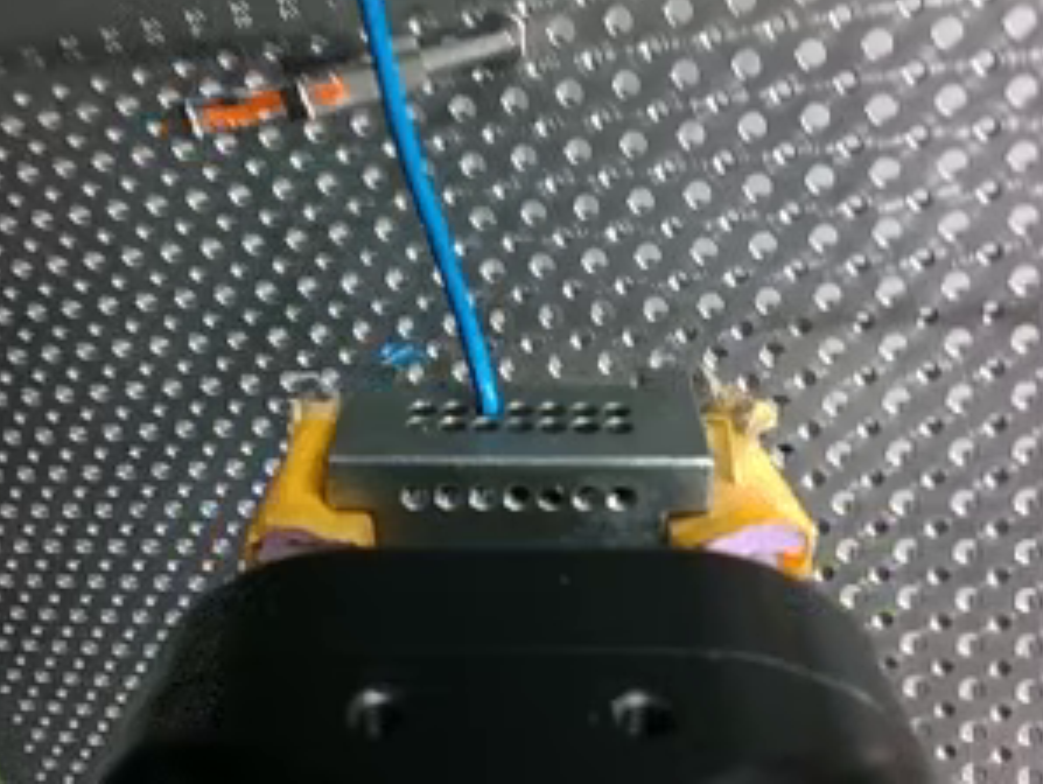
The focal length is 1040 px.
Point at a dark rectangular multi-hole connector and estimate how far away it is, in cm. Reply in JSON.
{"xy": [572, 470], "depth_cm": 11.6}
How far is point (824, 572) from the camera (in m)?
0.403
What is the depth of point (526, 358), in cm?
40.6
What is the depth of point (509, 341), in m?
0.405
